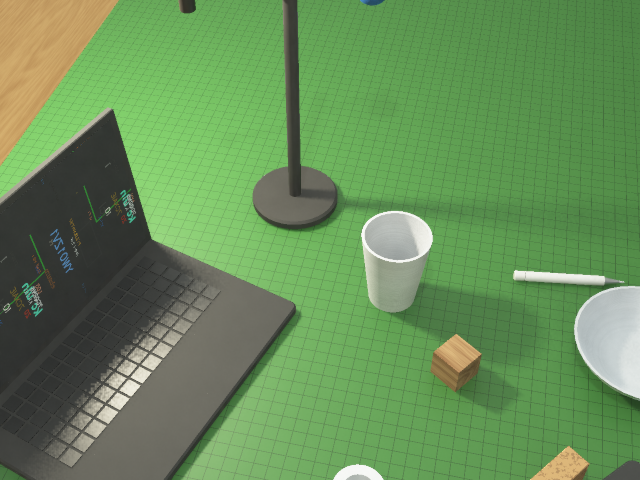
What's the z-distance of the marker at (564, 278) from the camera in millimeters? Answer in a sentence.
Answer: The marker at (564, 278) sits about 1040 mm away.
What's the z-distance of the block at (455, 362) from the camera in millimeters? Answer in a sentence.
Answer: The block at (455, 362) sits about 925 mm away.
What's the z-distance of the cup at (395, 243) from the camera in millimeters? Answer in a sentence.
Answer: The cup at (395, 243) sits about 1017 mm away.
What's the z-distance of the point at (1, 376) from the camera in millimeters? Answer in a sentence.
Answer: The point at (1, 376) sits about 918 mm away.
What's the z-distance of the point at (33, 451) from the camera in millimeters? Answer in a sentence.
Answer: The point at (33, 451) sits about 879 mm away.
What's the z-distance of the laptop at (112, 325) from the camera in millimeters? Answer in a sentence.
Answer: The laptop at (112, 325) sits about 988 mm away.
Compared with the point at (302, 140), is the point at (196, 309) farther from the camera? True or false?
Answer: false
